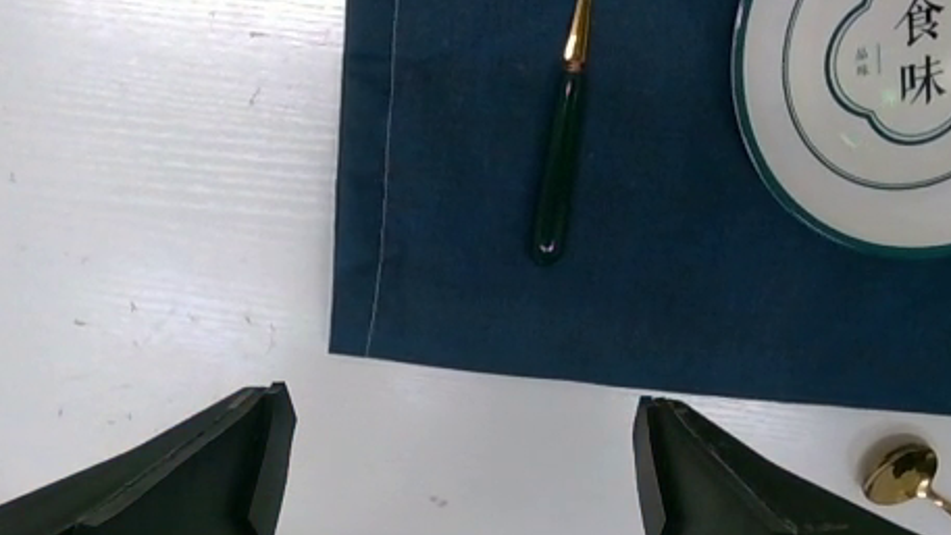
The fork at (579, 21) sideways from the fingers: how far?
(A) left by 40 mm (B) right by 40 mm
B
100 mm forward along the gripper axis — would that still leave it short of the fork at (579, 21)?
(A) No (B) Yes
B
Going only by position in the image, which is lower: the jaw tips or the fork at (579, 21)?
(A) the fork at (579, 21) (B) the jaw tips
B
